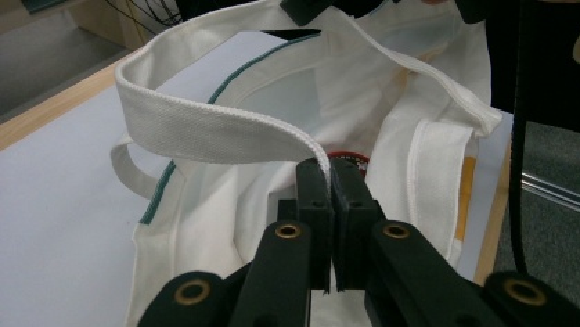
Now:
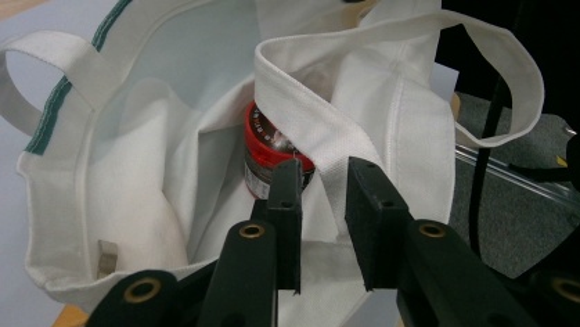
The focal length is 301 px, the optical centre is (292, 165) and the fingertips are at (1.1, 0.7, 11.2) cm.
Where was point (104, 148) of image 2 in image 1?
[191, 211]
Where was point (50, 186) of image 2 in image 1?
[151, 248]
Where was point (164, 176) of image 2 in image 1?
[234, 230]
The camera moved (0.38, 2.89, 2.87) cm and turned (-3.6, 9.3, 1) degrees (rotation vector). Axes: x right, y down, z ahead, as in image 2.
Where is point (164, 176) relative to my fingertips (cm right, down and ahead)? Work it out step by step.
Match in image 1: (234, 230)
Lens distortion: small
With the camera's turn undone = (234, 230) rotated by (3.6, -9.3, -1) degrees = (183, 214)
Shift in y = 214 - 176 = 38 px
Pixels from centre = 214 - 165 = 49 px
Depth = (focal length · move down - pixels from centre · move ahead) / shift = (301 · 2.89 - 49 · 2.87) / 38 = (869.89 - 140.63) / 38 = 729.26 / 38 = 19.2 cm
Right of the camera = (x - centre x) · depth / focal length = (164 - 292) · 19.2 / 301 = -8.2 cm
Down from the camera = (y - centre y) · depth / focal length = (176 - 165) · 19.2 / 301 = 0.7 cm
From the fingertips = (right, down, depth) - fingertips = (-8.2, 0.7, 19.2) - (1.1, 0.7, 11.2) = (-9.3, 0.0, 8.0) cm
Between the fingers? no
